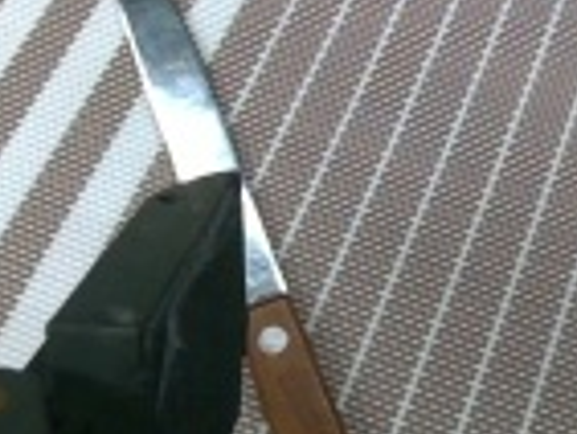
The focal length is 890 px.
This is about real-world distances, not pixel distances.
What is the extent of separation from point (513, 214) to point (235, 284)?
12.7 cm

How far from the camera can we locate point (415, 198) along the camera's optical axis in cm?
20.7

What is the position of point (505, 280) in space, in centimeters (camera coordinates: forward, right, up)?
(19.9, 5.0, -1.4)

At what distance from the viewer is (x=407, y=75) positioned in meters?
0.220

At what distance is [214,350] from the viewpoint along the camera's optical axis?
8.5 cm

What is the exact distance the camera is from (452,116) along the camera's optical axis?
215 millimetres

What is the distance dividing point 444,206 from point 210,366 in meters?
0.131

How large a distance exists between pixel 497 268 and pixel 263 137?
63mm

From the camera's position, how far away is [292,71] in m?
0.222

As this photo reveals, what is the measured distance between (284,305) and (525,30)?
0.097 metres

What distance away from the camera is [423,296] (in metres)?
0.199

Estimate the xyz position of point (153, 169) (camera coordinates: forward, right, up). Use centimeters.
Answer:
(21.4, -3.1, 1.1)

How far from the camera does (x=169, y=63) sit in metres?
0.222

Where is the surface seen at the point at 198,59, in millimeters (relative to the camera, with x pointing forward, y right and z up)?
(221, -21, 39)

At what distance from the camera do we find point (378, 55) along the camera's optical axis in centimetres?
22.2

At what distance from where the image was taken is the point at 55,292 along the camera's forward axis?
204 mm

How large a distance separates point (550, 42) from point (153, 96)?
0.100m

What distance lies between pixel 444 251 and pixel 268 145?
0.049 metres
